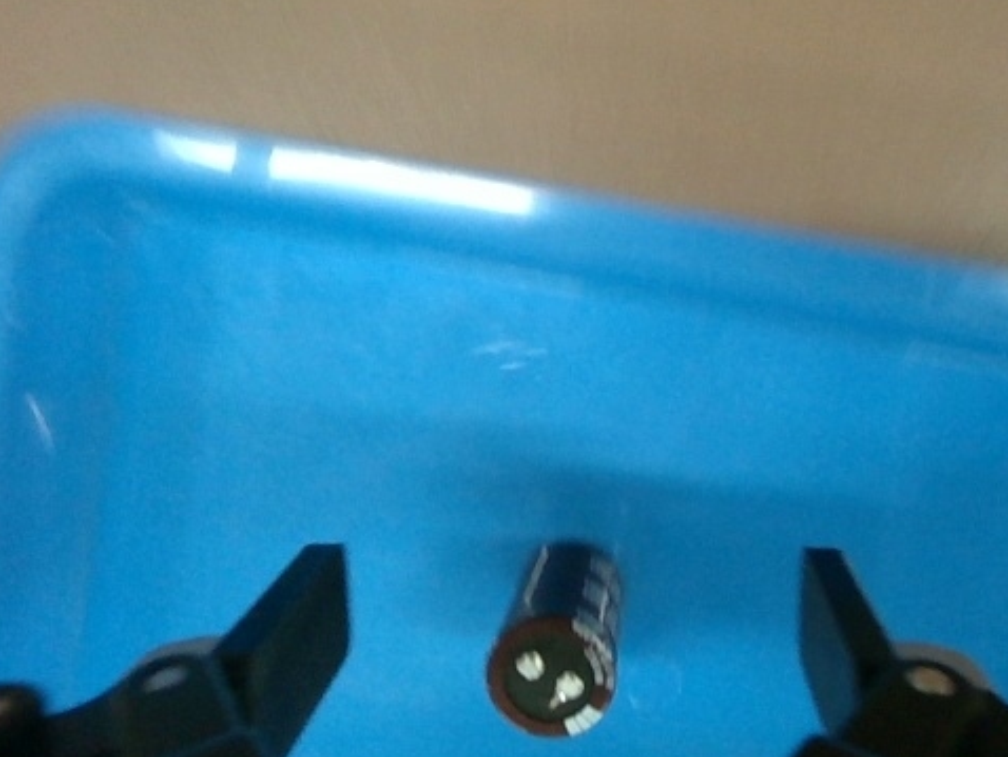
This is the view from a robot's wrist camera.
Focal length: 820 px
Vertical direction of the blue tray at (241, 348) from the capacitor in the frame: up
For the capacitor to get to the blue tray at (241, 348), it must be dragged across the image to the left.
